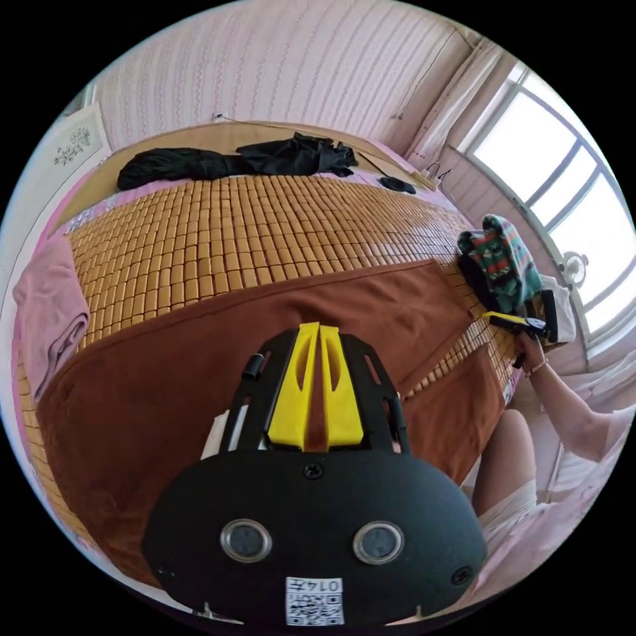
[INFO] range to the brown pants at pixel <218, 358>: 218 millimetres
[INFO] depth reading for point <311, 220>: 395 millimetres
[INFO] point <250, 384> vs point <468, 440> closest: point <250, 384>
